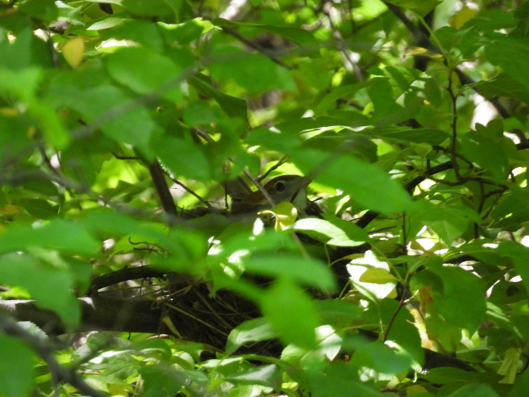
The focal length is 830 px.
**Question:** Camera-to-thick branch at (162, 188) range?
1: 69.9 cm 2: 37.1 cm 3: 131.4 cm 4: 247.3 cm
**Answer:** 1

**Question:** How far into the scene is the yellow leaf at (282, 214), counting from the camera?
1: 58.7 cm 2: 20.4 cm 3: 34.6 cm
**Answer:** 1

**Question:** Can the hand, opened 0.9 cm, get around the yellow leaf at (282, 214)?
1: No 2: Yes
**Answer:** 1

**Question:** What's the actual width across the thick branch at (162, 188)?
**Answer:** 1.1 cm

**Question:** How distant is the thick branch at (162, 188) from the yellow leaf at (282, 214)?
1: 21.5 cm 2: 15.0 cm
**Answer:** 2

